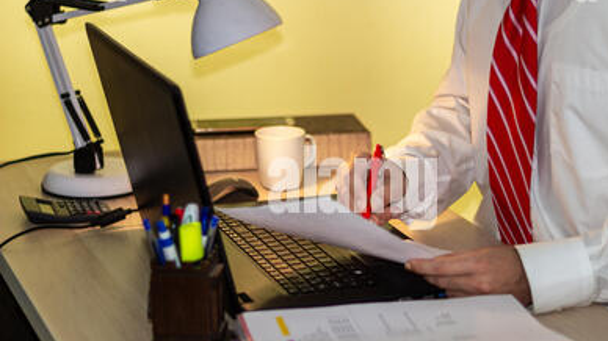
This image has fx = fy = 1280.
Q: Identify the one closer to the camera: the laptop keyboard @ <296, 260> or the wooden pen holder @ <188, 313>.
A: The wooden pen holder.
